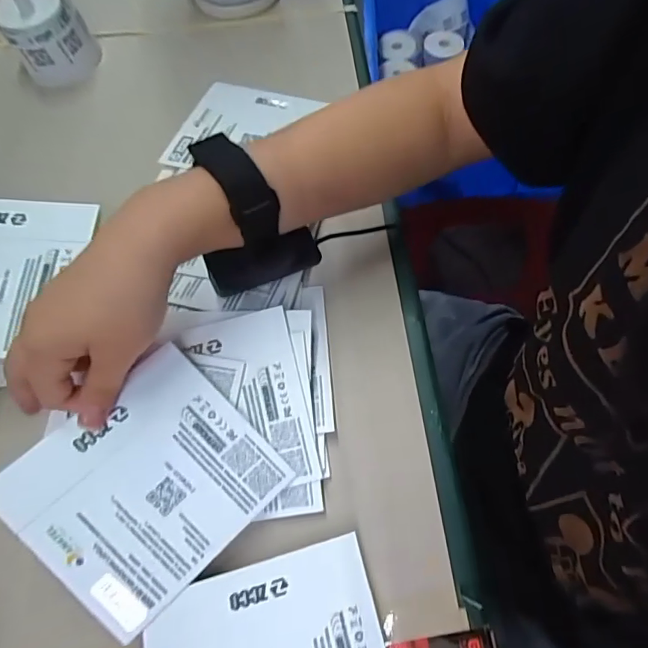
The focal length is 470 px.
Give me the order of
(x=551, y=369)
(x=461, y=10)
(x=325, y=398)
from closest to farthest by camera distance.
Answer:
(x=551, y=369)
(x=325, y=398)
(x=461, y=10)

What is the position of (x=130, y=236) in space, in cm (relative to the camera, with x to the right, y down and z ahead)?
(-8.8, -4.0, 23.4)

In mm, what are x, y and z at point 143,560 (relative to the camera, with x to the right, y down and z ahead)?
(-95, 129, 263)

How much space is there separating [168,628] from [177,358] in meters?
0.146

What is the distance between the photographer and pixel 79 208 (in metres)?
0.352

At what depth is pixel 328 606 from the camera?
0.819ft

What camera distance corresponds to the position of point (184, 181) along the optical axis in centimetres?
25.4

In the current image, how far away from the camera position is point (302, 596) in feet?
0.829

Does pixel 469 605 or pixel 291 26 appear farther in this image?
pixel 291 26

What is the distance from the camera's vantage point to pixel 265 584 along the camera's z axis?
0.258 m

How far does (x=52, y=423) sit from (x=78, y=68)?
355mm

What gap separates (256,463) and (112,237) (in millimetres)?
143

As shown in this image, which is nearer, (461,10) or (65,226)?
(65,226)

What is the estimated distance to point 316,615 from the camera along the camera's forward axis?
248 mm

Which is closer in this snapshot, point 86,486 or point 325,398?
point 86,486

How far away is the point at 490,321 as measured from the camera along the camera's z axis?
0.493 m

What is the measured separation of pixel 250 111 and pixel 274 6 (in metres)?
0.137

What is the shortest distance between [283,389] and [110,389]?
0.094 m

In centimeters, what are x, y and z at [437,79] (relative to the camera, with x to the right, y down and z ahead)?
(6.9, -14.3, 27.8)

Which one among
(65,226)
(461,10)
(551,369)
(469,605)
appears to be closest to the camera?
(551,369)

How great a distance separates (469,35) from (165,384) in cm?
81.2

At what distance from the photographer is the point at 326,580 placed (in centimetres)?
25.5

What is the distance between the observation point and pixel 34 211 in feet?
1.147
